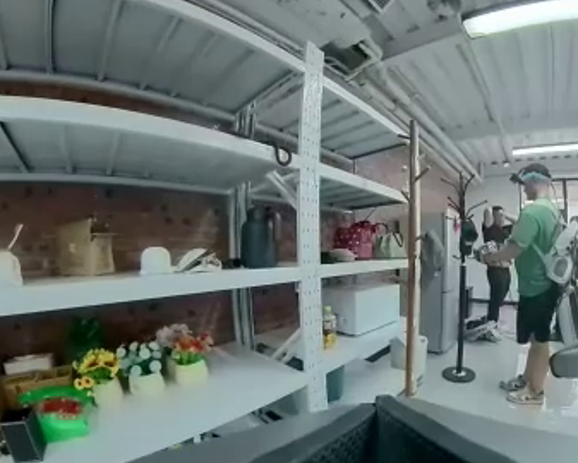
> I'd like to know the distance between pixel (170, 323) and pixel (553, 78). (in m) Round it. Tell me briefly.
A string stretched from pixel (170, 323) to pixel (553, 78) would measure 3.8 metres.
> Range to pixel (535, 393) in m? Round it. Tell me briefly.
In this image, the depth of pixel (535, 393) is roughly 1.0 metres.
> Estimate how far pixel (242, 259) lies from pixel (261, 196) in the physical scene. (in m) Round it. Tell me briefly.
Taking depth into account, pixel (261, 196) and pixel (242, 259) are 0.7 metres apart.
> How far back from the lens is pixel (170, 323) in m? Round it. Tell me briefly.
Along the camera's viewing axis, pixel (170, 323) is 1.3 metres out.
